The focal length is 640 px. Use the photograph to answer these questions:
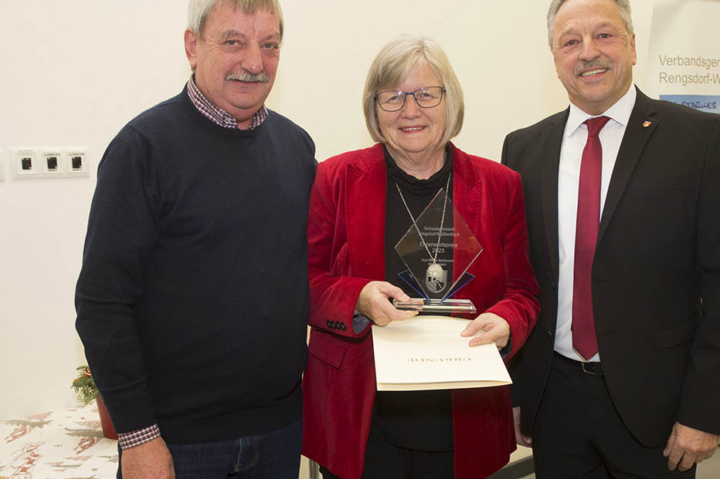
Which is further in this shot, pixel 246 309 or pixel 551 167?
pixel 551 167

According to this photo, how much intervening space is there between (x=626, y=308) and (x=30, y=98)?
216cm

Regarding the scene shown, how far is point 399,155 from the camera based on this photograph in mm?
1827

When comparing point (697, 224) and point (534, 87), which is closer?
point (697, 224)

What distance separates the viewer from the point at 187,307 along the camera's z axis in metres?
1.61

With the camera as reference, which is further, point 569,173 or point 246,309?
point 569,173

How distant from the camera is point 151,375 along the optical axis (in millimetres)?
1636

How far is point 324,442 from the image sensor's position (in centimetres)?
179

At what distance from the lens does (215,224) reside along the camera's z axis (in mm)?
1600

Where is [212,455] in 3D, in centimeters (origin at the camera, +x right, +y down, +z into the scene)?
(-39, 56, 167)

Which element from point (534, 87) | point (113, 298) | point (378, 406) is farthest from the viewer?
point (534, 87)

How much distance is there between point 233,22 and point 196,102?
0.74 ft

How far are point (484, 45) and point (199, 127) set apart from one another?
2.45 metres

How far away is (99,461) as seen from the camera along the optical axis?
2.06 meters

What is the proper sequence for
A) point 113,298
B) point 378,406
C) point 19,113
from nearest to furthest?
1. point 113,298
2. point 378,406
3. point 19,113

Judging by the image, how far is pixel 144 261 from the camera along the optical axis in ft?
5.10

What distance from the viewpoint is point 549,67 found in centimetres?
392

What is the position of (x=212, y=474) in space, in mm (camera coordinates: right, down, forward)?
(-387, 619, 1684)

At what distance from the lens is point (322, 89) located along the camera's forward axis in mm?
3090

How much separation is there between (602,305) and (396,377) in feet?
2.43

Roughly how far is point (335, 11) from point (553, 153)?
61.2 inches

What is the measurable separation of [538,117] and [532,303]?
2361mm

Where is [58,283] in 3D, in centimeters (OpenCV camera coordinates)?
(-119, 17, 248)
